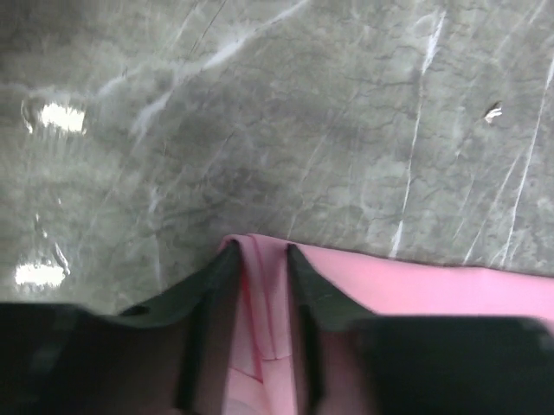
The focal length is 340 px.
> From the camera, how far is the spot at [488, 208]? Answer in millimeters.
214
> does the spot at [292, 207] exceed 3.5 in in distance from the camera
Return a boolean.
true
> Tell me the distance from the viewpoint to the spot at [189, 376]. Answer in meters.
0.066
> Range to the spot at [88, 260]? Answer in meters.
0.132
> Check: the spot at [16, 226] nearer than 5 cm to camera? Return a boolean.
false
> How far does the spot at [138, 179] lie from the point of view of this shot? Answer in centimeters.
13.3
